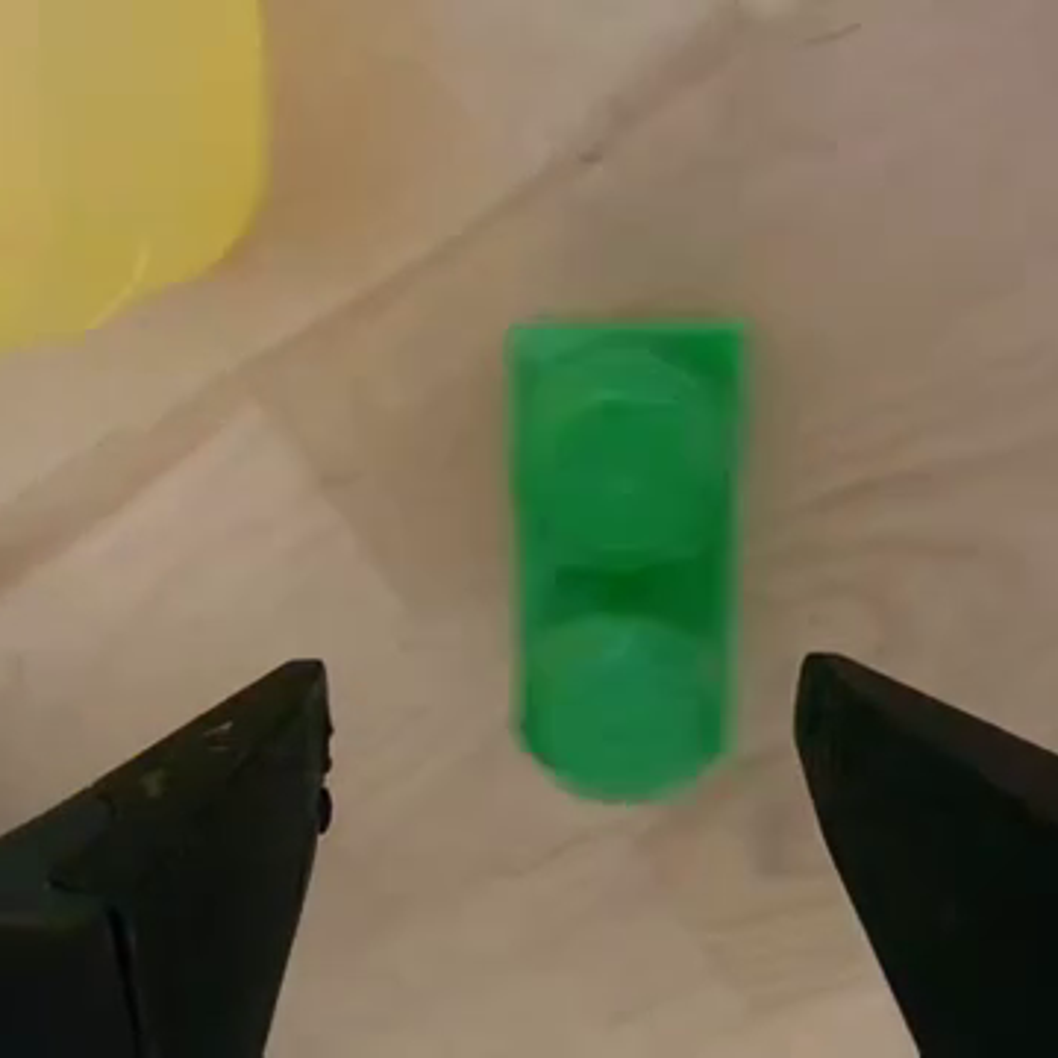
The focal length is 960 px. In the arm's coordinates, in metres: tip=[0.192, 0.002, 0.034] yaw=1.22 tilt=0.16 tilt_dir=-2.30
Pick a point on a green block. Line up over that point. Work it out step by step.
Green block: at (624, 559)
Where the gripper would land: (561, 675)
Offset right in the image ≈ 0.007 m
Offset up in the image ≈ 0.014 m
Image right, in the arm's axes = (cos(yaw), sin(yaw)) = (cos(1.22), sin(1.22)) = (0.344, 0.939)
Image up, in the arm's axes = (-sin(yaw), cos(yaw)) = (-0.939, 0.344)
Move = offset right * image right + offset up * image up = 0.007 * (0.344, 0.939) + 0.014 * (-0.939, 0.344) = (-0.011, 0.011) m
Target = tip + move = (0.192, 0.002) + (-0.011, 0.011) = (0.181, 0.013) m
Length of the move = sqrt((-0.011)^2 + 0.011^2) = 0.016 m
Lined up to begin with (within 0.02 m)? 0.016 < 0.02, so yes
